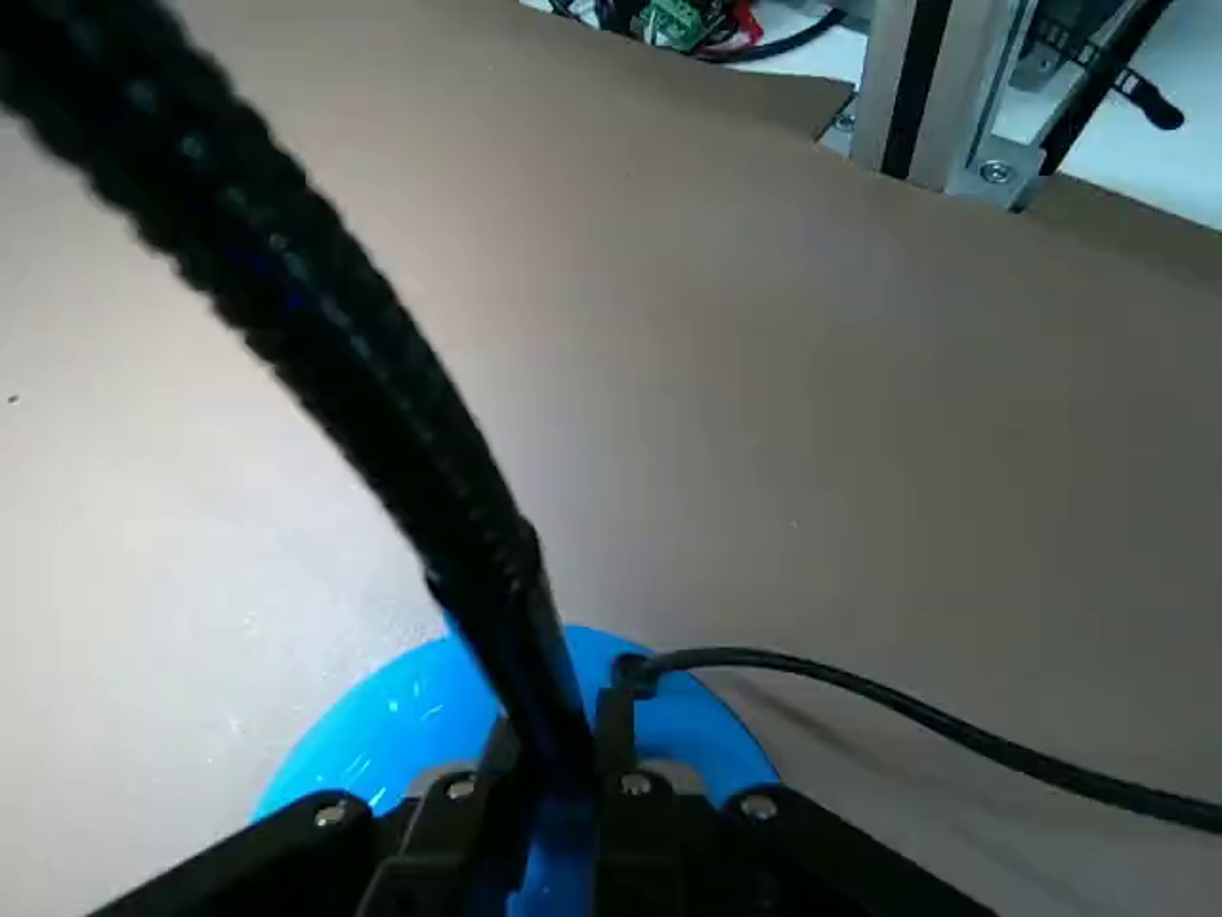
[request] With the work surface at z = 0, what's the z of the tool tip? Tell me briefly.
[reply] I'd estimate 38 mm.
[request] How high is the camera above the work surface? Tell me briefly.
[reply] The camera is at 198 mm.
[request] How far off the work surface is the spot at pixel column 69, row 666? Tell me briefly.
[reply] It's 0 mm up.
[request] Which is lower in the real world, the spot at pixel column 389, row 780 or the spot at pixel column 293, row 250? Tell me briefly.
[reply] It's the spot at pixel column 389, row 780.
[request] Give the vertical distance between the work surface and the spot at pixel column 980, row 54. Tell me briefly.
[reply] It's 54 mm up.
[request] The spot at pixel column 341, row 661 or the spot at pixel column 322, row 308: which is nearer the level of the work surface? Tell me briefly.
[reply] It's the spot at pixel column 341, row 661.
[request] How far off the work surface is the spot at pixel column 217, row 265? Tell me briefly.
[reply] Its height is 167 mm.
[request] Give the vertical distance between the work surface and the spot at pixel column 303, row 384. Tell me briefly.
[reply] Its height is 157 mm.
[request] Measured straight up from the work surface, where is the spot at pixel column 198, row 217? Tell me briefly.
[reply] It's 170 mm up.
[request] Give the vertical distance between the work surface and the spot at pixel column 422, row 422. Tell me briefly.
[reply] Its height is 150 mm.
